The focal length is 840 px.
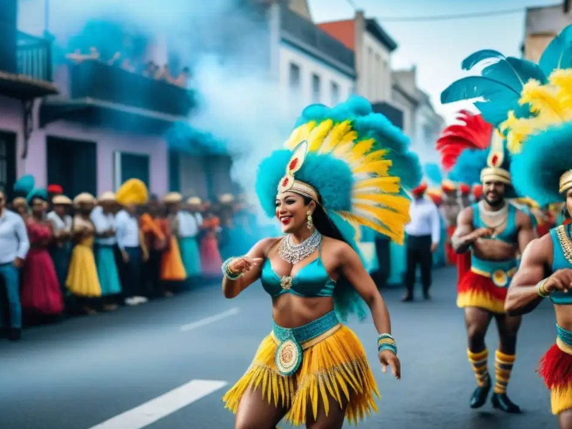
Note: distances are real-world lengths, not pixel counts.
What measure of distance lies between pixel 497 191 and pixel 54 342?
5.68 metres

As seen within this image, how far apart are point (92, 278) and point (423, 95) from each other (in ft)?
183

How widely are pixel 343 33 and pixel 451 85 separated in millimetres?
39785

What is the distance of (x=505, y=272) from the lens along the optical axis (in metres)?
6.57

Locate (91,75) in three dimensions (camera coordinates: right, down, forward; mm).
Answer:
(-4396, -3135, 19096)

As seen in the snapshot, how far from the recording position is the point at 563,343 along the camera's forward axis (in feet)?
13.7

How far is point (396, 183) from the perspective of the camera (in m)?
4.57

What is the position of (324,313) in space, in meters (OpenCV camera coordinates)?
(0.20, 0.51, 4.30)

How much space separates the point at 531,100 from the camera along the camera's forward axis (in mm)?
4264

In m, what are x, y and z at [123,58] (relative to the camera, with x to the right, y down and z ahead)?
(-4.14, -3.98, 21.60)

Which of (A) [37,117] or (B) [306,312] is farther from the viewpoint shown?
(A) [37,117]

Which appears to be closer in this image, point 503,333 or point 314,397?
point 314,397

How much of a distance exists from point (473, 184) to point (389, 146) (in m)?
3.07

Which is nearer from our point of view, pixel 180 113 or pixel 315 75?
pixel 180 113

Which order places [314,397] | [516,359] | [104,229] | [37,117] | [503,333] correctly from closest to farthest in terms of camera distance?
[314,397]
[503,333]
[516,359]
[104,229]
[37,117]

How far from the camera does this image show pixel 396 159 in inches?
182

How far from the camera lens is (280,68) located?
102 feet

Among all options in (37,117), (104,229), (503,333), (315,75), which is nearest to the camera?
(503,333)

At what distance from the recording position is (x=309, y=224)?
4421mm

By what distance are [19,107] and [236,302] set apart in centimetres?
689

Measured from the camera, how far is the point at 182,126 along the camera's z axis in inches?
921

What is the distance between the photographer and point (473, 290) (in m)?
6.61

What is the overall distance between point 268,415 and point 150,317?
8.18 meters
